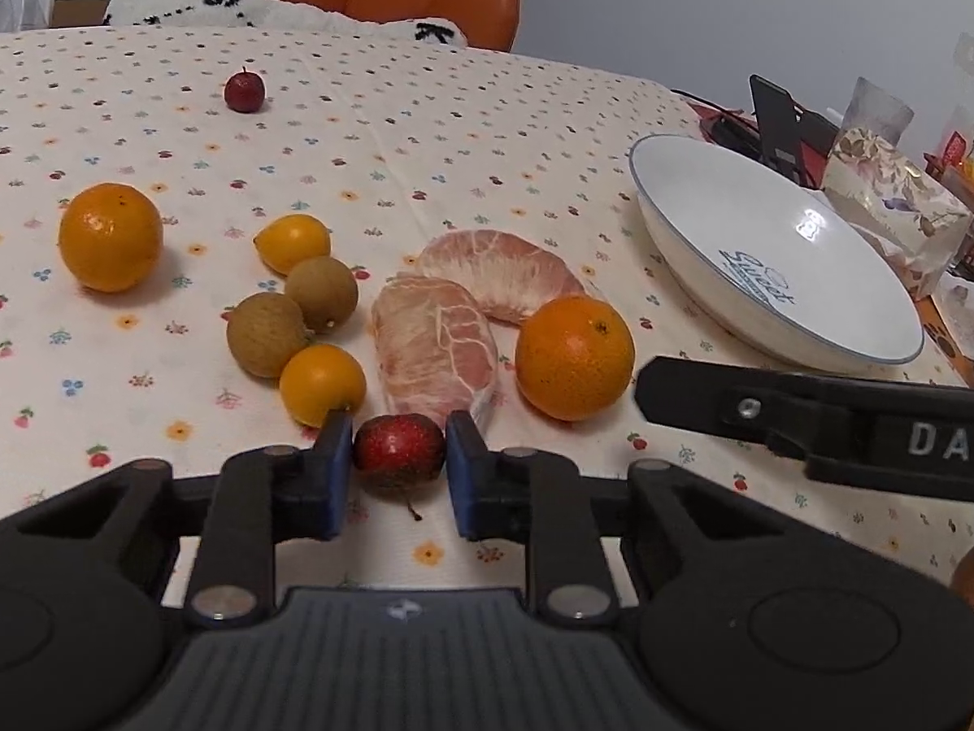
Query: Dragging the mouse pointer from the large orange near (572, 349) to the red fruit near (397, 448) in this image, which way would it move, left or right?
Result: left
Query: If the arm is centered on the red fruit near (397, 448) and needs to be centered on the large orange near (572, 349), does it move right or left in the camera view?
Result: right
